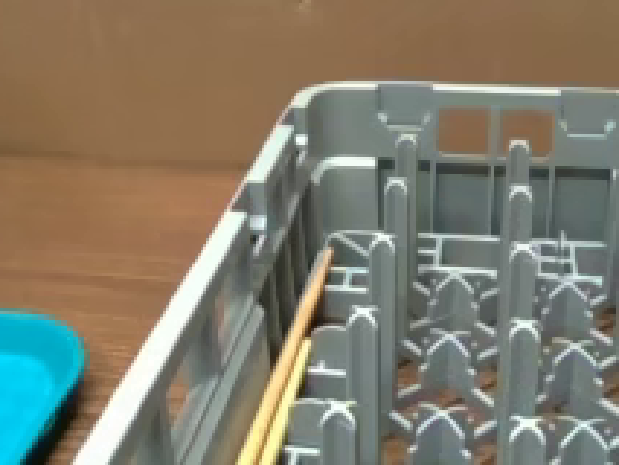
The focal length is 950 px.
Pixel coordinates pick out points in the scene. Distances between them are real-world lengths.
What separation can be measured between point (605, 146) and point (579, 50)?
0.374 feet

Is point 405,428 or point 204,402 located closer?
point 204,402

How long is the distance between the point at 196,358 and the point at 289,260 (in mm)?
125

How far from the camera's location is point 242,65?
2.064ft

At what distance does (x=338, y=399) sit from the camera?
409mm

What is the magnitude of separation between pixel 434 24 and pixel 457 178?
0.129 m

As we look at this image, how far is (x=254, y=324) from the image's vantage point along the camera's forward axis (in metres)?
0.377

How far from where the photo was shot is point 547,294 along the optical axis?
456 mm

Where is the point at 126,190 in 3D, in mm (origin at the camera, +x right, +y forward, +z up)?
(-124, 647, 29)

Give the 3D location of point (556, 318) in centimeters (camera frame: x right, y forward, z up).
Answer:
(11.8, 44.5, -4.0)

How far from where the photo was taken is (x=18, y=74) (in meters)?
0.675

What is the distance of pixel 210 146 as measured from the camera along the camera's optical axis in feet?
2.175

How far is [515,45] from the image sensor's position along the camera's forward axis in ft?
1.896

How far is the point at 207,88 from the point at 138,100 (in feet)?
0.176

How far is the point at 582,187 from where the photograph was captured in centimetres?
49.1

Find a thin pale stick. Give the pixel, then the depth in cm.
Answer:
[254,454], 35.4 cm

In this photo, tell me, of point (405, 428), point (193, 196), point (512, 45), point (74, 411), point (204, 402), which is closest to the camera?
point (204, 402)

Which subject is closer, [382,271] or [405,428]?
[405,428]
